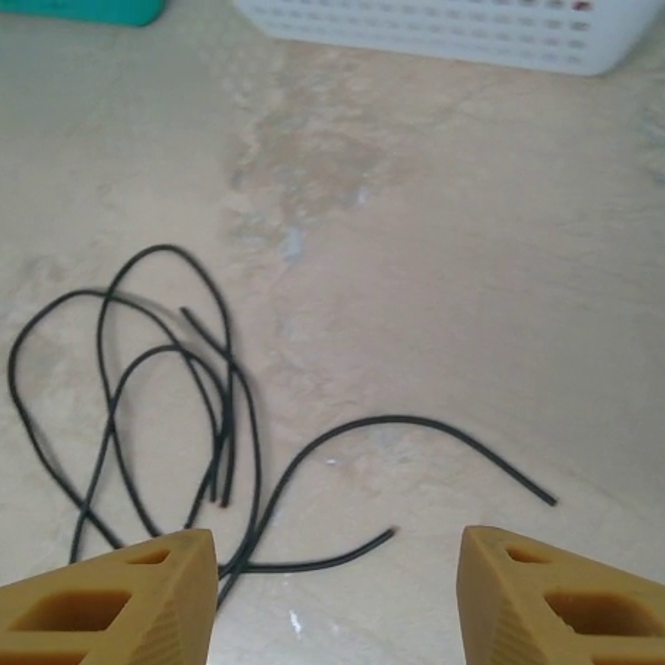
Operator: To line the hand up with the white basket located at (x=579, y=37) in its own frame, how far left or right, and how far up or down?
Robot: 9.9 cm to the right, then 8.1 cm up.
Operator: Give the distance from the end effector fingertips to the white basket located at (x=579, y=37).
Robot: 24.1 cm.
